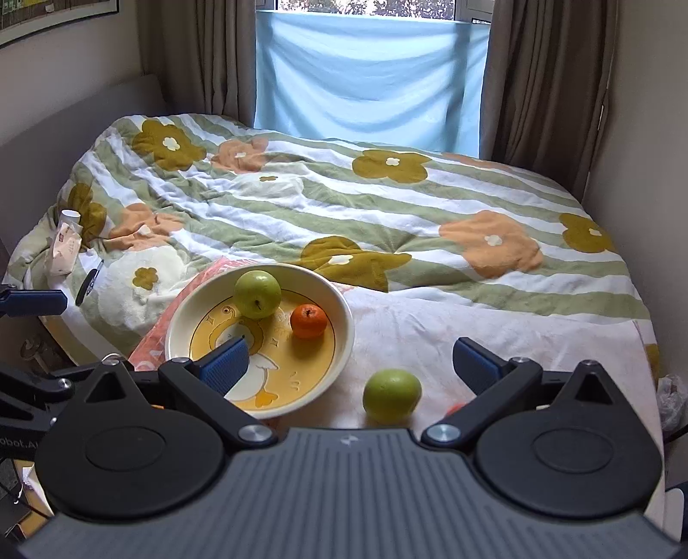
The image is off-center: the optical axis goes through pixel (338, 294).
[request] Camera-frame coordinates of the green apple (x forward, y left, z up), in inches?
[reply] (13.1, 3.8, -1.2)
